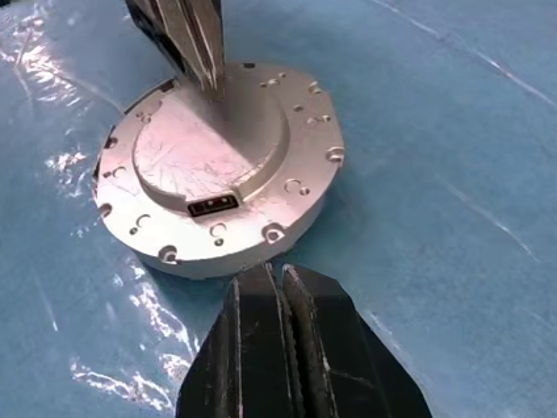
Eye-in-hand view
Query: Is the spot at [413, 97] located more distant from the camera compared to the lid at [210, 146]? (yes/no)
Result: Yes
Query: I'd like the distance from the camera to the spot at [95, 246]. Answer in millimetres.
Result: Around 223 millimetres
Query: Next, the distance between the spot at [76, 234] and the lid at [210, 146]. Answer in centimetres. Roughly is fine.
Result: Around 9 centimetres
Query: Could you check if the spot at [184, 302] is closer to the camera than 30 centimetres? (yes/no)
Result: Yes
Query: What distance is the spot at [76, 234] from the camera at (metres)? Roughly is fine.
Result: Around 0.23 metres
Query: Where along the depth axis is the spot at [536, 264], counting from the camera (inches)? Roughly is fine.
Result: Around 7 inches
